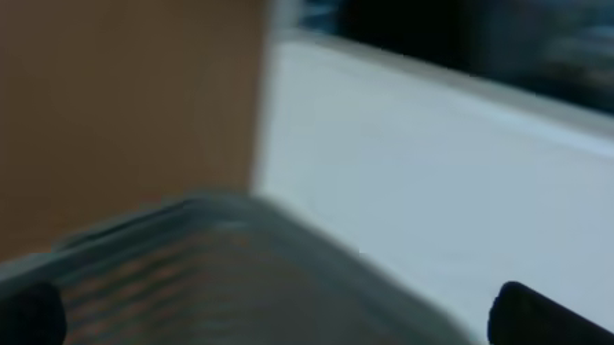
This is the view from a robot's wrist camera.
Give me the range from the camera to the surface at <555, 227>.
0.500 m
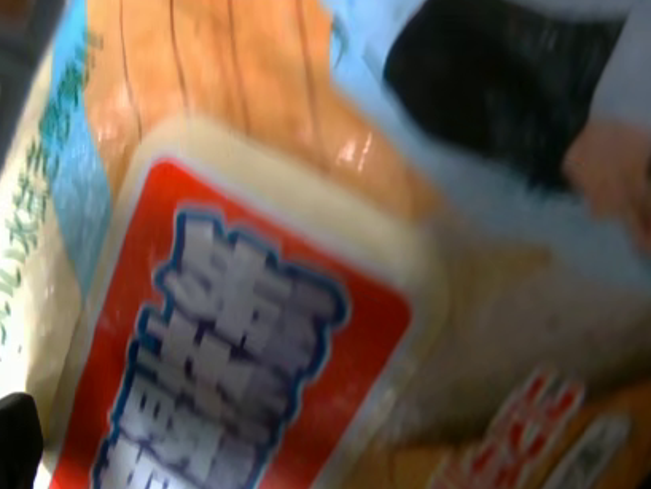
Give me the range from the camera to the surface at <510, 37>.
0.068 m
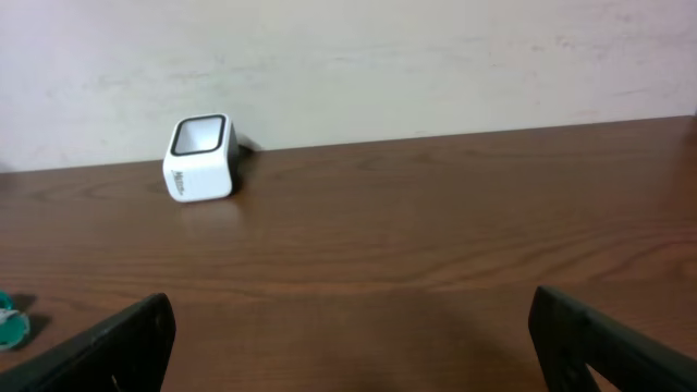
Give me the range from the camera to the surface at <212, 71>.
0.548 m
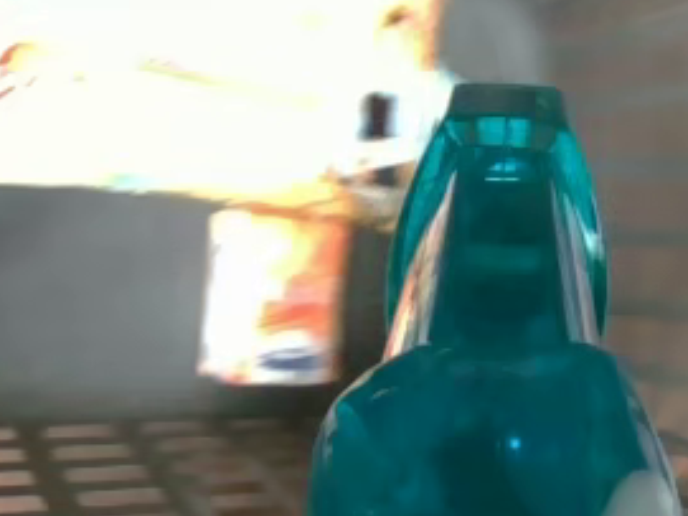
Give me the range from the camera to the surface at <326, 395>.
0.399 m
